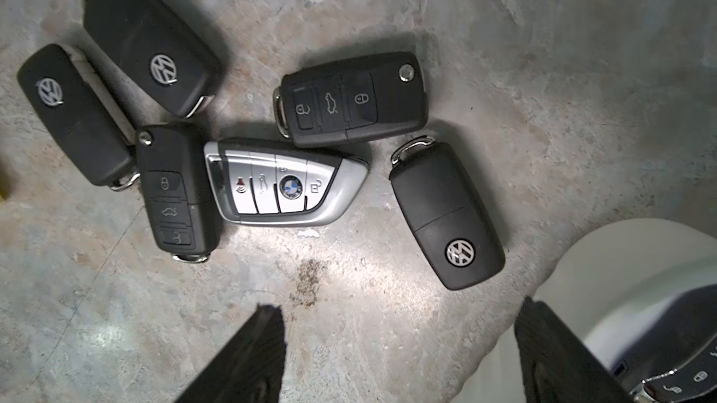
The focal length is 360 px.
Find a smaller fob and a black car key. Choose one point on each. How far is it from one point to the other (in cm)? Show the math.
Smaller fob: at (169, 146), depth: about 17.1 cm
Black car key: at (434, 190), depth: about 15.9 cm
Gap across the image: about 12.7 cm
Depth gap = 17.1 - 15.9 = 1.2 cm
Total distance = sqrt(gap across the image^2 + depth gap^2) = sqrt(12.7^2 + 1.2^2) = 12.8 cm
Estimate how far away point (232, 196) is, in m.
0.173
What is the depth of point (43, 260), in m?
0.204
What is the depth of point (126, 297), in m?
0.202
